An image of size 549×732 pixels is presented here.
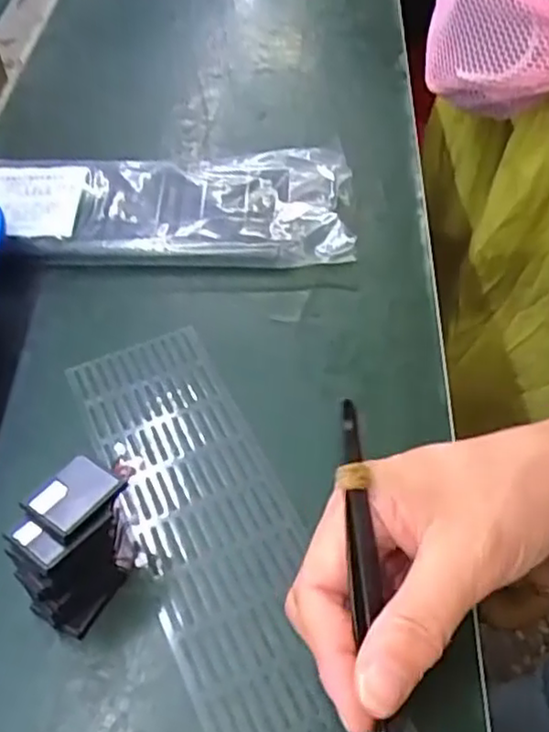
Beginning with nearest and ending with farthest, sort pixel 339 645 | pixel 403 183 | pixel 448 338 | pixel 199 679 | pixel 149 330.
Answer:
pixel 339 645 → pixel 199 679 → pixel 149 330 → pixel 403 183 → pixel 448 338

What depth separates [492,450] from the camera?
24.6 centimetres

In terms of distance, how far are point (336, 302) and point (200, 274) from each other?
3.11 inches

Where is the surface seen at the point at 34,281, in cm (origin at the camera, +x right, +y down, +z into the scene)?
(-13.7, -4.8, 40.7)

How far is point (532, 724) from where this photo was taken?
1.311ft

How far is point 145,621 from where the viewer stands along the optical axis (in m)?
0.284

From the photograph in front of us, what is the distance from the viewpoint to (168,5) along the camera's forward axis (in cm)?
62.1

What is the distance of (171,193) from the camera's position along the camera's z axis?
42.8cm

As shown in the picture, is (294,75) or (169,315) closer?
(169,315)

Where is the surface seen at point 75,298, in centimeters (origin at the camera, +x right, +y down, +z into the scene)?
(-11.2, -3.7, 40.3)

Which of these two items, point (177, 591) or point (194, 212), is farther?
point (194, 212)

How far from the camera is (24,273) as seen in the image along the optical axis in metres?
0.409

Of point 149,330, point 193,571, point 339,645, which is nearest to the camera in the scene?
point 339,645

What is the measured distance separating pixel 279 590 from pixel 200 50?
1.489 ft

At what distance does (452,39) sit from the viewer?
472mm

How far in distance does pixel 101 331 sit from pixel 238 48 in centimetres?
29.6

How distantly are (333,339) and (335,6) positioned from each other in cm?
36.7

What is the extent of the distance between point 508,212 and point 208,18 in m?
0.293

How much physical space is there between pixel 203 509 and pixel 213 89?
353 mm

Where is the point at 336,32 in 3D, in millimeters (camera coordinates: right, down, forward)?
(48, -261, 579)

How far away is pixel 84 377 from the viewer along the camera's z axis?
36.6 centimetres

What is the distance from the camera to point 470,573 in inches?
8.73

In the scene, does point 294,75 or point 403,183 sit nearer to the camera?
point 403,183
